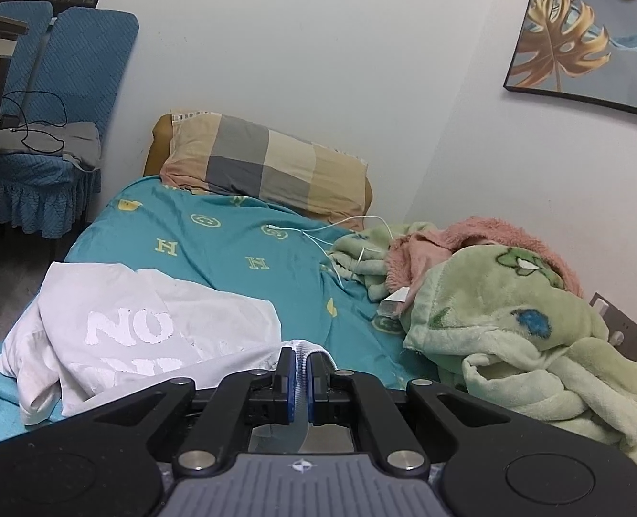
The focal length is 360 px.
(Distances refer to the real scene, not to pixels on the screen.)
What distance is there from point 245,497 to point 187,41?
138.7cm

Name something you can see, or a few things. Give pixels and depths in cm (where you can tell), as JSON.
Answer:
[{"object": "pink blanket", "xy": [481, 235], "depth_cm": 68.5}, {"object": "checked pillow", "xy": [270, 163], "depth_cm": 108.2}, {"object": "teal bedsheet", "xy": [213, 244], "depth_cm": 69.8}, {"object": "white cable", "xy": [320, 229]}, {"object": "white T-shirt", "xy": [132, 321]}]

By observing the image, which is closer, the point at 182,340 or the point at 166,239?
the point at 182,340

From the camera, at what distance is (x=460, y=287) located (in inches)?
22.16

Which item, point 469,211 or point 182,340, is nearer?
point 182,340

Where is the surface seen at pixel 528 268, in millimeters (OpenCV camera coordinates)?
(368, 15, 547)

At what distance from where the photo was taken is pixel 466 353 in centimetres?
46.2

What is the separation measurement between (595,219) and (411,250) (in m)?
0.56

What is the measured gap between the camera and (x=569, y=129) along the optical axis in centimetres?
84.6

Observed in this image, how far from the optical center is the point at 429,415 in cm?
7.9

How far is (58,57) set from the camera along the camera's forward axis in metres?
0.87

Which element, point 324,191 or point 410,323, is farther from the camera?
point 324,191

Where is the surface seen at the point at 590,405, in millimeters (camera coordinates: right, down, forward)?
(356, 185, 330)

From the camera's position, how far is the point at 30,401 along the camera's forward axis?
200 mm

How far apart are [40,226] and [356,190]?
1050 mm

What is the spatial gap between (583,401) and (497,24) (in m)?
1.54

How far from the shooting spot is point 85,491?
40 mm

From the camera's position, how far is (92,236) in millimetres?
563
